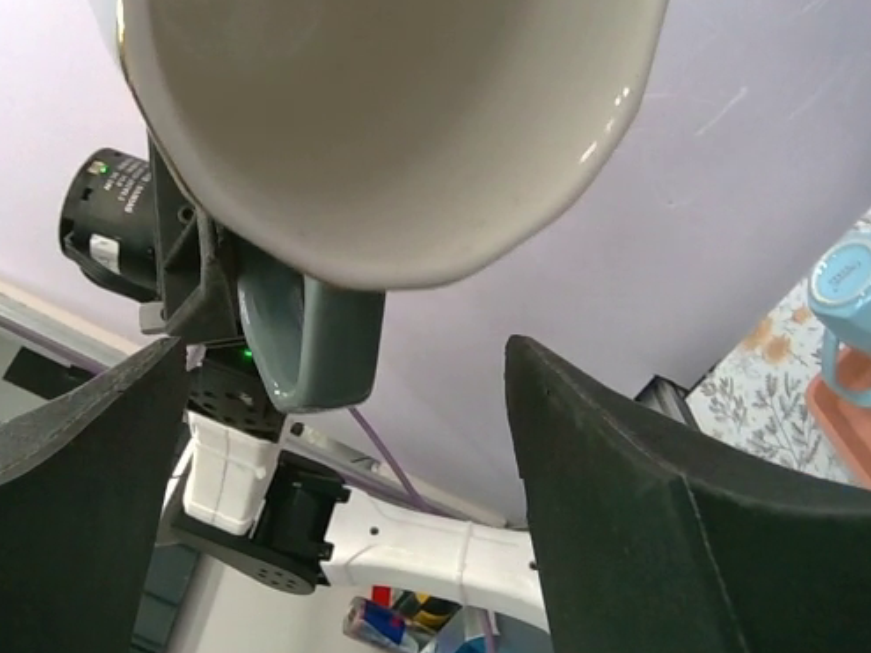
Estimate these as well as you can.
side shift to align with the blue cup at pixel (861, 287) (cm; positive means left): -31
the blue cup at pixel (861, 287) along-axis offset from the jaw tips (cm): 17
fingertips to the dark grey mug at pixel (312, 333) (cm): 3
